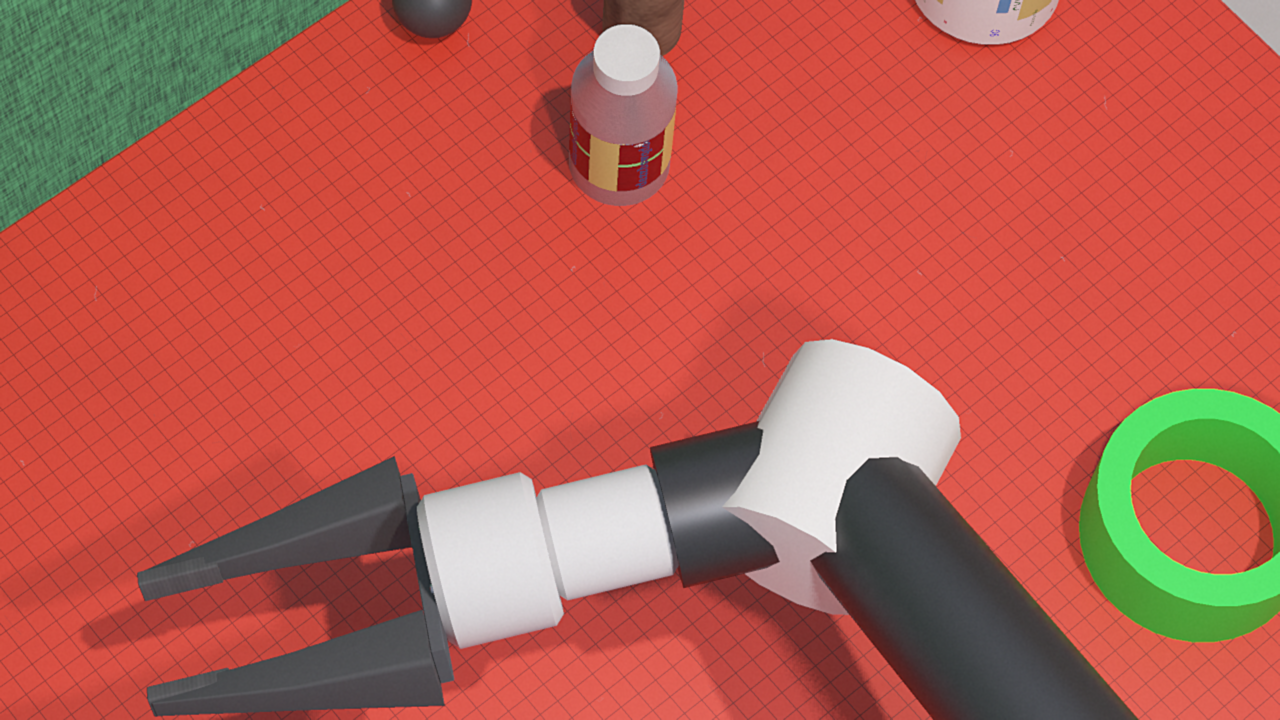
Operator: Estimate depth: the bottle near (622,118). I need it in m. Reply in plain English.
Robot: The bottle near (622,118) sits about 1.35 metres away.
Operator: Quick one: depth of the surface at (111,124) in m? Reply in plain English.
Robot: The surface at (111,124) sits about 1.95 metres away.
Operator: Please tell me the depth of the surface at (1191,452) as seen from the camera. I need it in m. Reply in plain English.
Robot: Depth: 1.36 metres.
Operator: From where the camera is, is the surface at (624,285) the more distant one compared to the surface at (624,522)?
Robot: yes
Operator: Quick one: depth of the surface at (393,490) in m? Reply in plain English.
Robot: It's 1.21 metres away.
